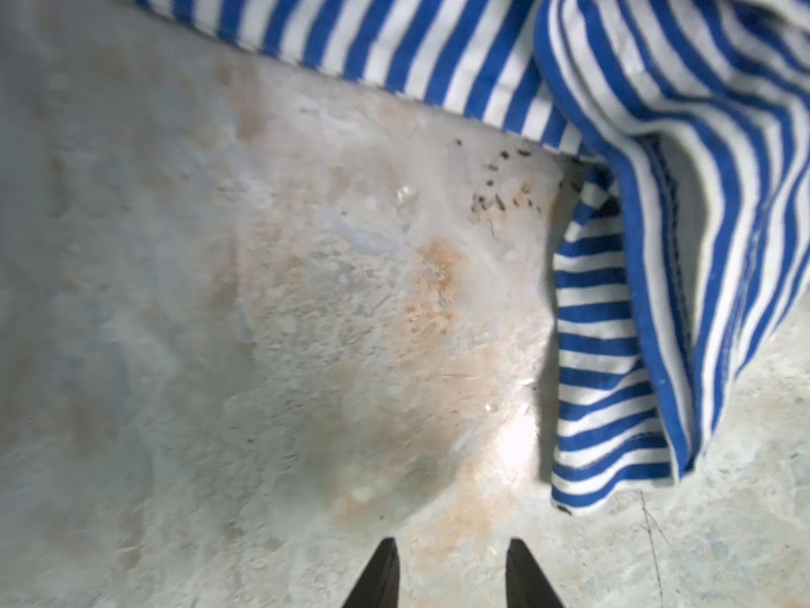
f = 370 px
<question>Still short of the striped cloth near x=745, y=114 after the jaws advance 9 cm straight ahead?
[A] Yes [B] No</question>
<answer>B</answer>
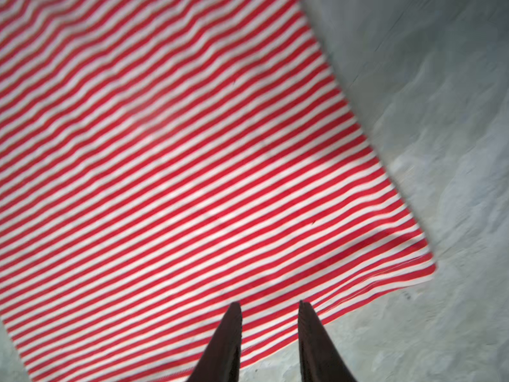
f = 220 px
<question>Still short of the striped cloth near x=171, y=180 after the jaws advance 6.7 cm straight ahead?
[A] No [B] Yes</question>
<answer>B</answer>
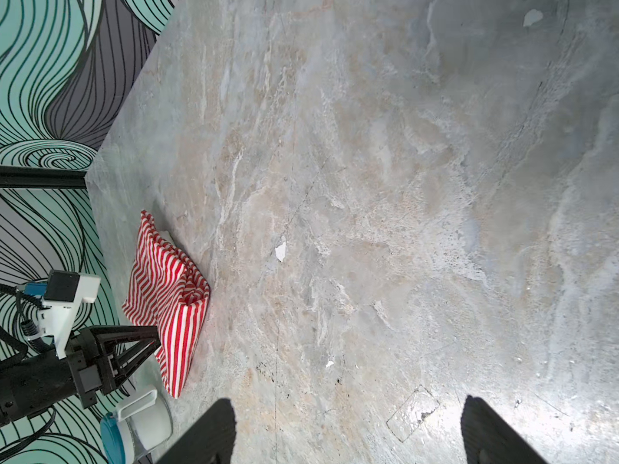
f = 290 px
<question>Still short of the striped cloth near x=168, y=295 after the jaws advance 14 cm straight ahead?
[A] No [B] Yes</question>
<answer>B</answer>
